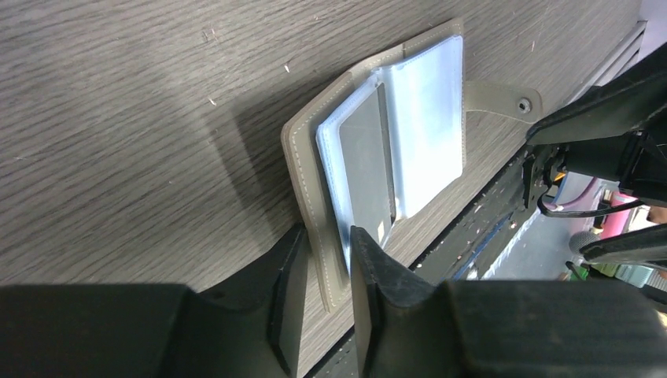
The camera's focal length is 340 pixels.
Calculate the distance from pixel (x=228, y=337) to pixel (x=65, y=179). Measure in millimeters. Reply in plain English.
The vector from pixel (x=228, y=337) to pixel (x=65, y=179) has a length of 91 mm.

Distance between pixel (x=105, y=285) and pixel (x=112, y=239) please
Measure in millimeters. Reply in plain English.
Straight-line distance, pixel (x=105, y=285) to pixel (x=112, y=239): 97 mm.

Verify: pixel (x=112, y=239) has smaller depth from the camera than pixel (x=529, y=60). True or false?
True

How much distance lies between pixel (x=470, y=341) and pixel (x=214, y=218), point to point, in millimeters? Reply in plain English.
The direct distance between pixel (x=470, y=341) and pixel (x=214, y=218) works out to 124 mm.

